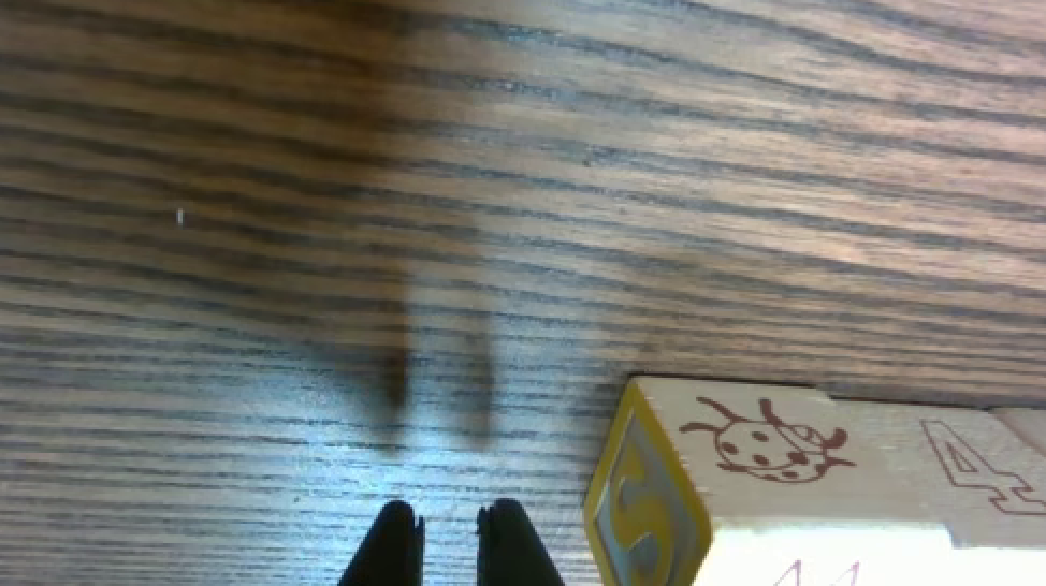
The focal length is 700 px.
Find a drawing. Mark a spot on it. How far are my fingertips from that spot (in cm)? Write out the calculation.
Where the fingertips would meet: at (434, 538), depth ≈ 9.5 cm
Drawing: at (774, 449), depth ≈ 8.9 cm
Forward = object depth - fingertip depth = 8.9 - 9.5 = -0.6 cm
Right of the fingertips ≈ 4.3 cm
Down from the fingertips ≈ -1.4 cm
Straight-line distance = sqrt(forward^2 + right^2 + down^2) = sqrt((-0.6)^2 + 4.3^2 + (-1.4)^2) = 4.6 cm
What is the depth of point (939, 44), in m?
0.08
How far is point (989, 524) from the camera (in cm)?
8.5
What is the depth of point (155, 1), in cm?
7.1
